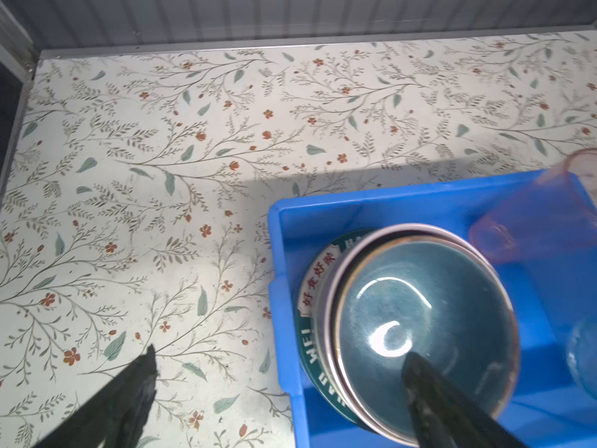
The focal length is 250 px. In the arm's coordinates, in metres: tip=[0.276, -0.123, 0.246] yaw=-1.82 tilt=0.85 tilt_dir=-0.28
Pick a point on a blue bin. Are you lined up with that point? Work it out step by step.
Blue bin: at (557, 288)
Spot straight below the gripper: (267, 343)
Error right in the picture ≈ 0.359 m
Error up in the picture ≈ 0.057 m
Picture right, in the arm's axes = (cos(yaw), sin(yaw)) = (cos(-1.82), sin(-1.82)) = (-0.247, -0.969)
Picture up, in the arm's axes = (-sin(yaw), cos(yaw)) = (0.969, -0.247)
Move = error right × picture right + error up × picture up = 0.359 × (-0.247, -0.969) + 0.057 × (0.969, -0.247) = (-0.033, -0.362) m
Goal = tip + move = (0.276, -0.123) + (-0.033, -0.362) = (0.243, -0.485) m
Distance to move = √((-0.033)² + (-0.362)²) = 0.364 m
Lined up (within 0.02 m)? 0.364 ≥ 0.02, so no
